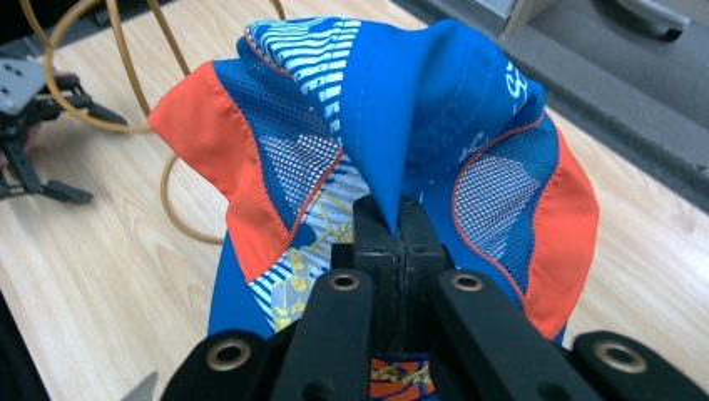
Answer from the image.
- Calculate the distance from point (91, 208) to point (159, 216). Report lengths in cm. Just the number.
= 7.4
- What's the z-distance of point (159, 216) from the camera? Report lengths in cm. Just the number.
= 37.5
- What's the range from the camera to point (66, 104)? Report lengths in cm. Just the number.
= 37.1
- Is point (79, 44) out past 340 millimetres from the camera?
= Yes.
